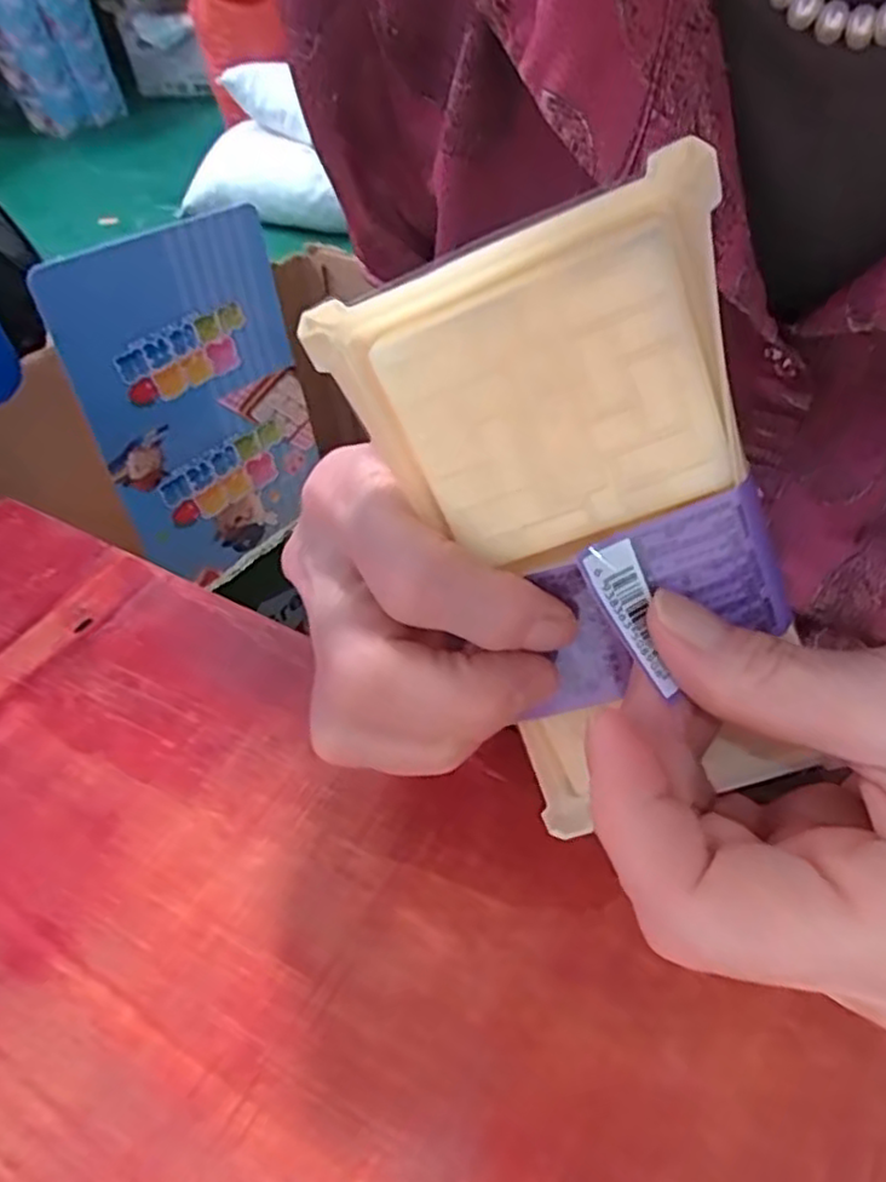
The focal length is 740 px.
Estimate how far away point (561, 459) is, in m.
0.151
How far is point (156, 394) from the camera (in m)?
0.447
